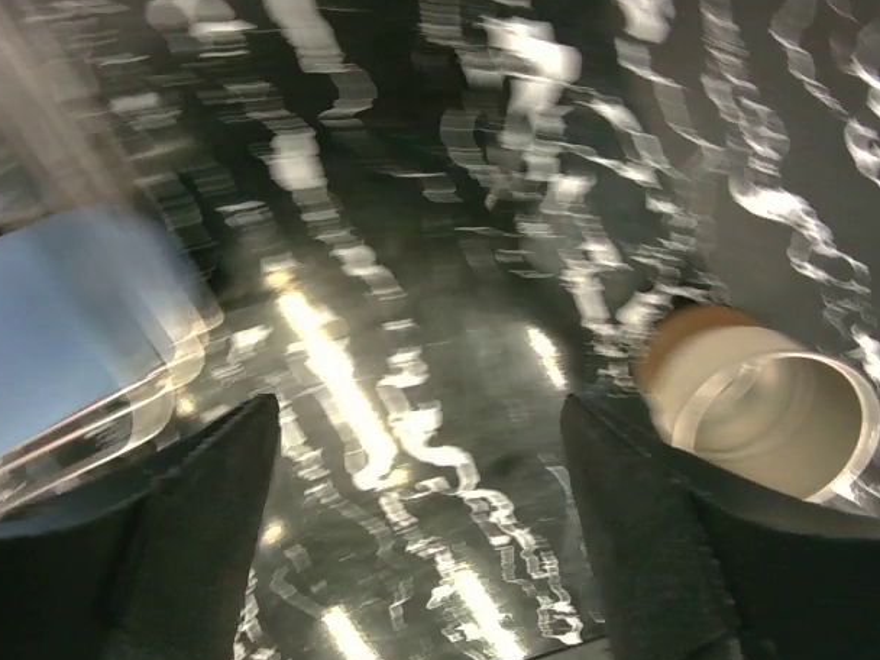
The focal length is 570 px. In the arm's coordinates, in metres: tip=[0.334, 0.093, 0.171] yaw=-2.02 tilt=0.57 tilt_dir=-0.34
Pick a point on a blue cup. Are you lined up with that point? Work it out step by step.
Blue cup: at (58, 332)
Spot straight below the gripper: (444, 281)
Gap right in the picture ≈ -0.139 m
Gap up in the picture ≈ 0.004 m
Picture right, in the arm's axes = (cos(yaw), sin(yaw)) = (cos(-2.02), sin(-2.02)) = (-0.434, -0.901)
Picture up, in the arm's axes = (-sin(yaw), cos(yaw)) = (0.901, -0.434)
Move = gap right * picture right + gap up * picture up = -0.139 * (-0.434, -0.901) + 0.004 * (0.901, -0.434) = (0.064, 0.124) m
Target = tip + move = (0.334, 0.093) + (0.064, 0.124) = (0.398, 0.217) m
Distance to move = sqrt(0.064^2 + 0.124^2) = 0.140 m
Lined up (within 0.02 m)? 0.140 >= 0.02, so no
